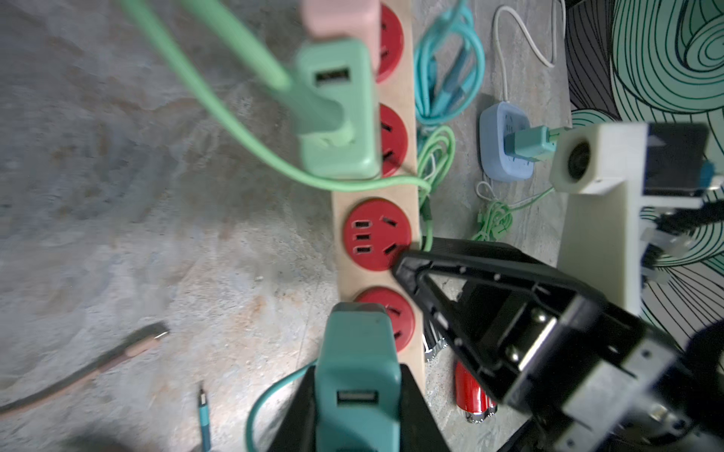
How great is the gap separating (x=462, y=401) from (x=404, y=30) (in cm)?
34.8

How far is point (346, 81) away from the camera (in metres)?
0.09

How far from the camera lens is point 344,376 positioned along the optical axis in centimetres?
7.8

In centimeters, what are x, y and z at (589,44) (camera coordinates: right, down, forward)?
(50.6, -38.0, 55.0)

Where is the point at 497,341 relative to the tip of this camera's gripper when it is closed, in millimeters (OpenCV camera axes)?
(73, 3, 36)

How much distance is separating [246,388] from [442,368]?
0.22m

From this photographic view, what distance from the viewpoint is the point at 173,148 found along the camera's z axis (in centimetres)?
18.2

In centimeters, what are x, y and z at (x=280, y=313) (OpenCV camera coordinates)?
(-6.5, 6.6, 21.6)

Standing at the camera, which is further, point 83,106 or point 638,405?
point 83,106

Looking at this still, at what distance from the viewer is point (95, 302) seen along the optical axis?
0.16 meters

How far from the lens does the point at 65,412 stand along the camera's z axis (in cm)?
15.1

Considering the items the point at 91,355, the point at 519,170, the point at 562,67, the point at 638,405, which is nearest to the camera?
the point at 638,405

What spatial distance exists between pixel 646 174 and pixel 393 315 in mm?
134

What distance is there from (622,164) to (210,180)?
247 millimetres

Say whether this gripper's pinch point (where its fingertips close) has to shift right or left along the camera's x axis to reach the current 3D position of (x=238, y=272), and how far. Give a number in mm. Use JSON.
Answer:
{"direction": "left", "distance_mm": 94}

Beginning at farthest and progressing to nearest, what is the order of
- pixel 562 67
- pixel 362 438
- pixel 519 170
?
pixel 562 67 > pixel 519 170 > pixel 362 438

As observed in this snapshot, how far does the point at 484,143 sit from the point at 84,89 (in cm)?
40.2

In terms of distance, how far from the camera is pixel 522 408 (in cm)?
12.4

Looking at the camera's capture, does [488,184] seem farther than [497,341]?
Yes

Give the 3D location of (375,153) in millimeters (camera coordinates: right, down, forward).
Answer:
(7, -28, 97)

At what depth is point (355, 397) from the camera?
0.258 ft

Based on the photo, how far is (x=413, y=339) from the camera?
0.15 meters

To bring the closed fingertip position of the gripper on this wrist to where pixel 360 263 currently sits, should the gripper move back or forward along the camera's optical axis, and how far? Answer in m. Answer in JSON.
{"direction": "forward", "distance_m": 0.045}

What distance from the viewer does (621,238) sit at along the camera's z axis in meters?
0.12

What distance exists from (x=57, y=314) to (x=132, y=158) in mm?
99

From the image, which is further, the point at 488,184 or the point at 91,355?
the point at 488,184

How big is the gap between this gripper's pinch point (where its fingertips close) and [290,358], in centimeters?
14.6
